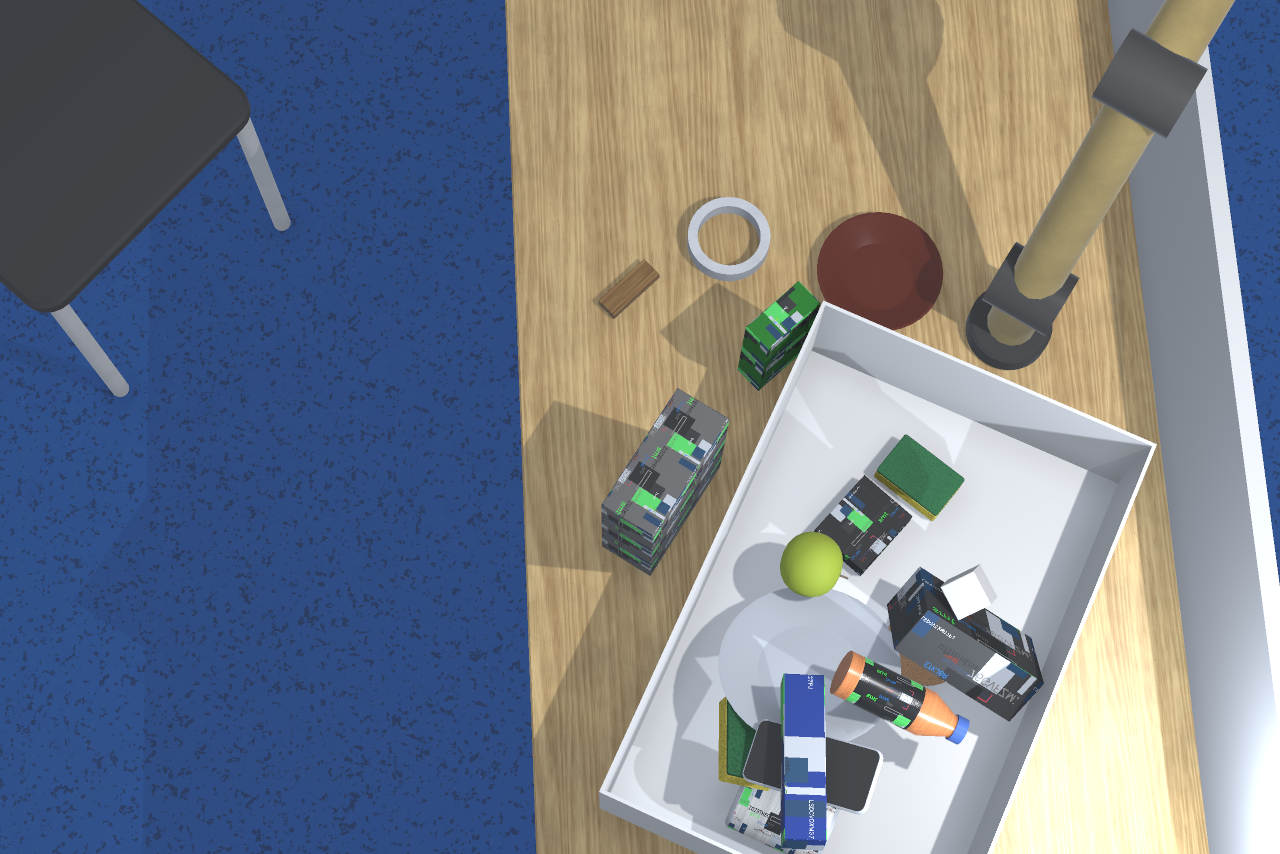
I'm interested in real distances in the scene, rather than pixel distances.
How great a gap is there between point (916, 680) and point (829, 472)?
0.26 m

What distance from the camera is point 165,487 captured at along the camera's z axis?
3448mm

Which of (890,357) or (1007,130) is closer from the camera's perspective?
(890,357)

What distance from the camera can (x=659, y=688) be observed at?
2463 mm

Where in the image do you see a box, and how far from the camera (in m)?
[777,335], 2.413 m

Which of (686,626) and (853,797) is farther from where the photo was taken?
(686,626)

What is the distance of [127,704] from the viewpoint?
3353 mm

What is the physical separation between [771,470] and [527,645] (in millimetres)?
959

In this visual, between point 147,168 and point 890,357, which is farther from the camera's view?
point 147,168

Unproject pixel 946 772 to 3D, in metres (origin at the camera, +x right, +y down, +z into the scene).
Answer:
(0.347, 0.391, 2.442)

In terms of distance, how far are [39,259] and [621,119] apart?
3.066ft

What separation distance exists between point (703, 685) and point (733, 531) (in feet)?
0.60

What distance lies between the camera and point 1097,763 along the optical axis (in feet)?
8.04

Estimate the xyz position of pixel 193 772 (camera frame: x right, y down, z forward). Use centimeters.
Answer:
(-68.8, 53.3, 332.6)

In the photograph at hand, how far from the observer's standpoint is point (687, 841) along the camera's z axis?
2.34 m

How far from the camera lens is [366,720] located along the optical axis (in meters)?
3.35

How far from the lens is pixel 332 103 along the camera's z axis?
3.63 metres

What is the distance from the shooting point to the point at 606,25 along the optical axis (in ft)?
8.83
